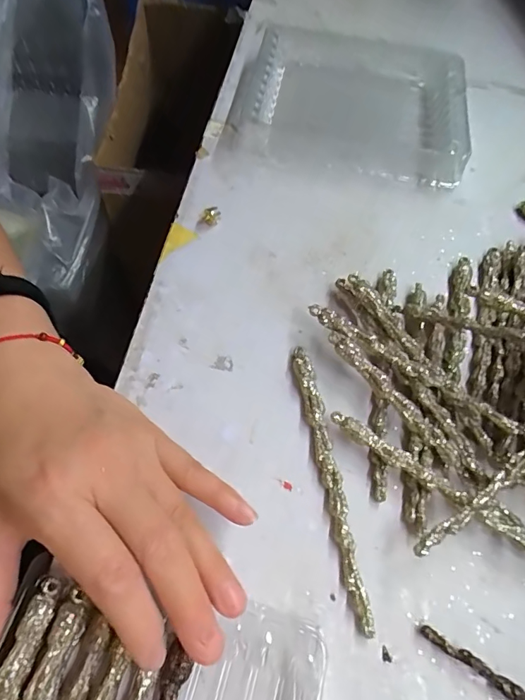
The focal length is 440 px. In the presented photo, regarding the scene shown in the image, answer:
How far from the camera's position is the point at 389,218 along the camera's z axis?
34.6 centimetres

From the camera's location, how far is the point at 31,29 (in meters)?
0.725

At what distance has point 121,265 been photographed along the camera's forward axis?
0.804 metres

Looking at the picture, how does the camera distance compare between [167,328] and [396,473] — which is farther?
[167,328]

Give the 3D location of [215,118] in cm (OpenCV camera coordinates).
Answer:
(-4.1, -20.4, 39.0)

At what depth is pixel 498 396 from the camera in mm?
276

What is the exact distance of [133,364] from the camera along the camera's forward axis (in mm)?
275

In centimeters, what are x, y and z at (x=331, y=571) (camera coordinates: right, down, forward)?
(3.6, 11.5, 23.0)

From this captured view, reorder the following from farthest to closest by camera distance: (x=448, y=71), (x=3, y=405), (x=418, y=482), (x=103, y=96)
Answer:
(x=103, y=96) > (x=448, y=71) > (x=418, y=482) > (x=3, y=405)

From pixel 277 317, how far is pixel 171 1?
796 millimetres

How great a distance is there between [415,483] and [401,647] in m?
0.078

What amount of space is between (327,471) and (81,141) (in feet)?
2.131

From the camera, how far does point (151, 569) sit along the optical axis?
0.183 meters

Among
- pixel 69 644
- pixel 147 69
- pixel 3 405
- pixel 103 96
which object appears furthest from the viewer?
pixel 147 69

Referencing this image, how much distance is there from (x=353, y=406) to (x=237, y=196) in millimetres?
189

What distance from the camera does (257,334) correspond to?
0.958 ft

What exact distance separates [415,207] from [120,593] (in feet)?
1.076

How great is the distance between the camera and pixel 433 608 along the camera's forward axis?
22.4 centimetres

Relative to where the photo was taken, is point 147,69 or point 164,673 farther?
point 147,69

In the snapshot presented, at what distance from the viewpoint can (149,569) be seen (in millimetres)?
183

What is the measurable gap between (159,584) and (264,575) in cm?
6.5

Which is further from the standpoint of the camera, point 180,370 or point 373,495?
point 180,370

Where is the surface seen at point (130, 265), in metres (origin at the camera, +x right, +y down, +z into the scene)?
(-0.240, -0.153, 0.803)
